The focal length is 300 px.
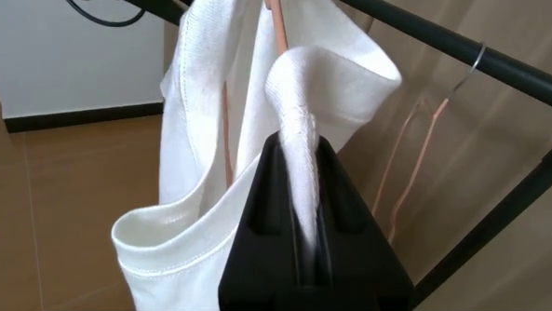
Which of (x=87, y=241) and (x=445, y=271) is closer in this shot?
(x=445, y=271)

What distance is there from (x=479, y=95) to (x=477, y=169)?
156 millimetres

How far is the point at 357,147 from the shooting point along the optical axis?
2.869 ft

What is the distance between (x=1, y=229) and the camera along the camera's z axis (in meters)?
1.162

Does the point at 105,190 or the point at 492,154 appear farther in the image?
the point at 105,190

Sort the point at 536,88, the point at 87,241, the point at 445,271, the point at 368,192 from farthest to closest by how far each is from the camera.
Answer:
the point at 87,241
the point at 368,192
the point at 445,271
the point at 536,88

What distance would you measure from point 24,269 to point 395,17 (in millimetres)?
1424

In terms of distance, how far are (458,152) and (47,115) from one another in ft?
6.345

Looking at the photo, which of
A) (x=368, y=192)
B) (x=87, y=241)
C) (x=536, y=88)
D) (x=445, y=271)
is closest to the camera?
(x=536, y=88)

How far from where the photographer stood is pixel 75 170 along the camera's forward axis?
148.4cm

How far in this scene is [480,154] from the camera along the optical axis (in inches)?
24.59

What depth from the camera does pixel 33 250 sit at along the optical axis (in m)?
1.145

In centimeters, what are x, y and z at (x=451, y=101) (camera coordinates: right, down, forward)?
(38.1, -11.6, 64.3)

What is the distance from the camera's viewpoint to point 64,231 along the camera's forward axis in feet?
4.054

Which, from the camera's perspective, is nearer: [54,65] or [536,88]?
[536,88]

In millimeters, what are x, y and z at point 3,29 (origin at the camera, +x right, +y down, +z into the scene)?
(-1256, -581, 1340)

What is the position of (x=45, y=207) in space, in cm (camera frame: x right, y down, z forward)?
(-101.2, 22.7, 128.8)

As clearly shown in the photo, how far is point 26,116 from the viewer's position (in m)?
1.572

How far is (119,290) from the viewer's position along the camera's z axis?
3.701ft

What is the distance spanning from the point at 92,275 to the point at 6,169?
2.358 ft

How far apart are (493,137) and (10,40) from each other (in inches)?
76.00

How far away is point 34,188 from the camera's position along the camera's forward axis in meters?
1.341

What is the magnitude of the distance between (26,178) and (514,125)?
181.6 cm
